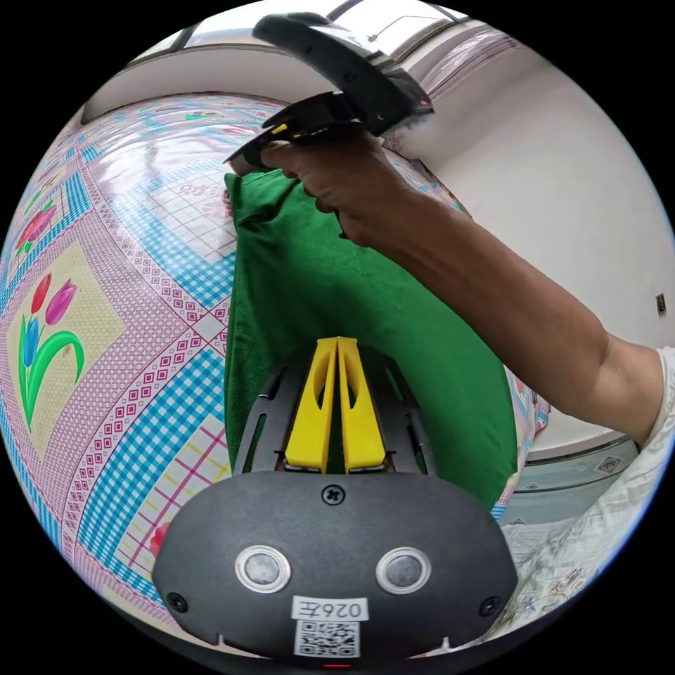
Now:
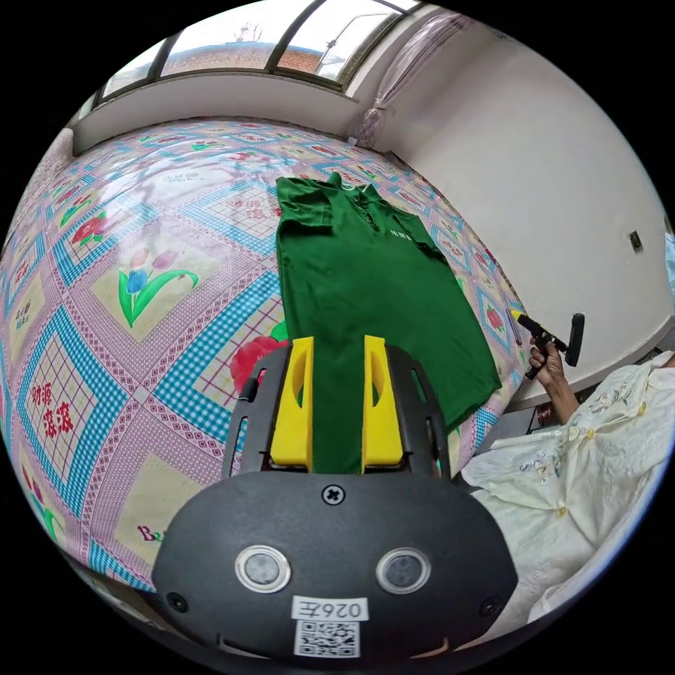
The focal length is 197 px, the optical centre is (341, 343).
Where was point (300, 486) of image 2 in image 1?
on the gripper
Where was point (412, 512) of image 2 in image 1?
on the gripper
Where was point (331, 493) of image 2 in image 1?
on the gripper
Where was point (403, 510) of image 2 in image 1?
on the gripper
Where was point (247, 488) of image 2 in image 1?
on the gripper
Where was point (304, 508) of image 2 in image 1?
on the gripper
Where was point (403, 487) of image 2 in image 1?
on the gripper
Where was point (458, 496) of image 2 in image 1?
on the gripper
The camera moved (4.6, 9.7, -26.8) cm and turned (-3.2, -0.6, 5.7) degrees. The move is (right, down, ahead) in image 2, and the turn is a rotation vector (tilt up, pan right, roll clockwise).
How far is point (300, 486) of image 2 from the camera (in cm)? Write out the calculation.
Match in image 1: it moves with the camera, so can't triangulate
Depth by eye ≈ 4.8 cm
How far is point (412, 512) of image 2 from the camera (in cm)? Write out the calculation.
Match in image 1: it moves with the camera, so can't triangulate
Depth by eye ≈ 4.0 cm
